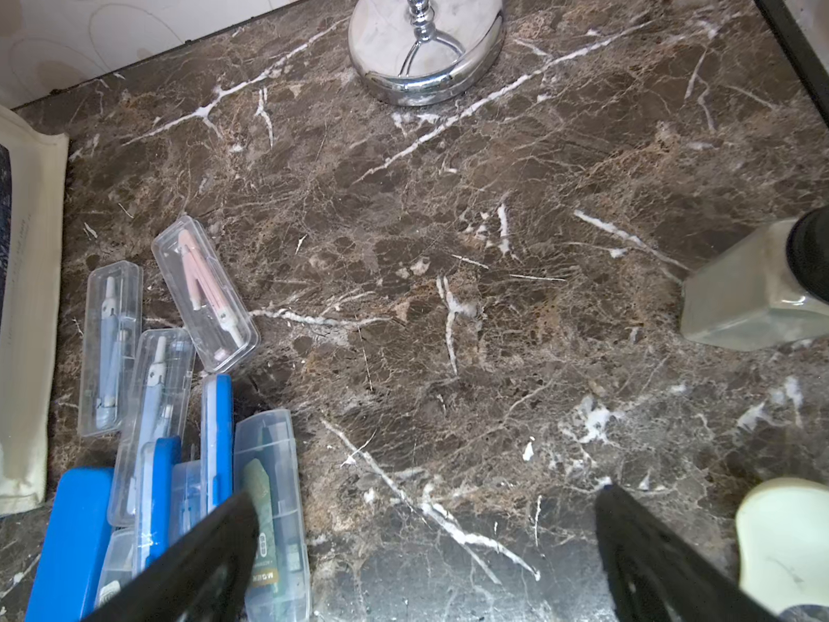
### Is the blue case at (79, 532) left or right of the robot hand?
Left, judging by the image.

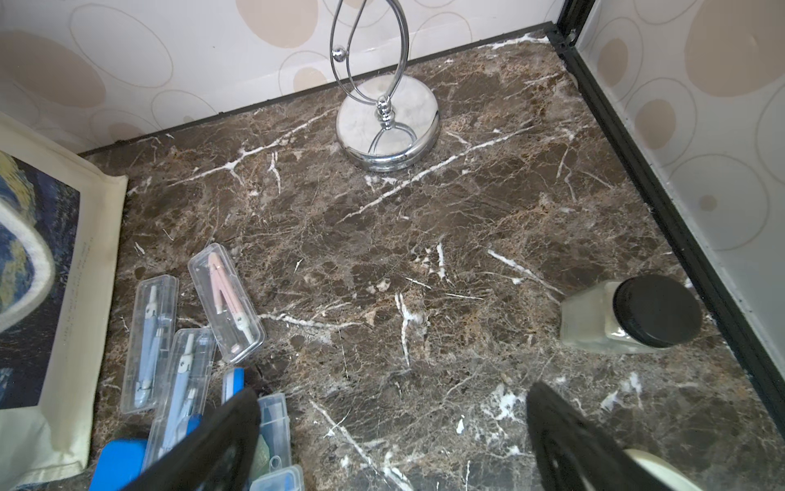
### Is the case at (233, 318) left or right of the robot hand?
Left, judging by the image.

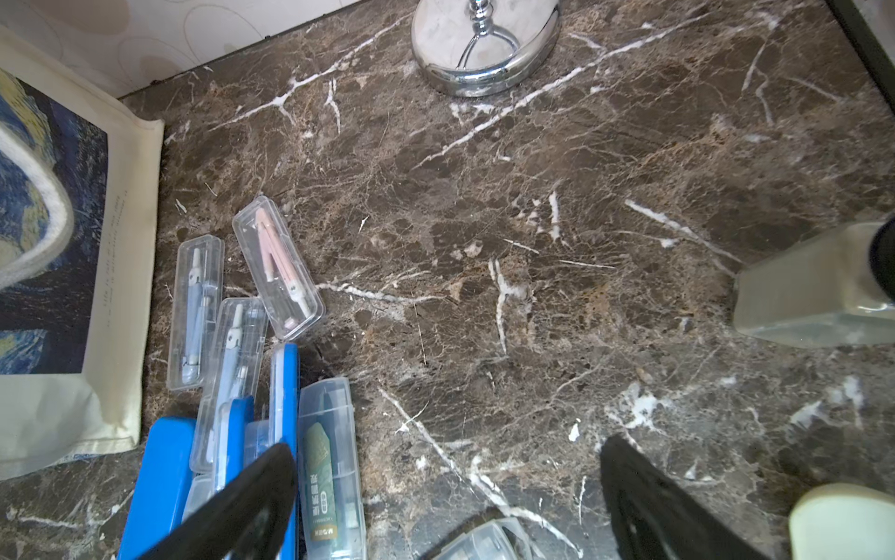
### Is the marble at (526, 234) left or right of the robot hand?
Right, judging by the image.

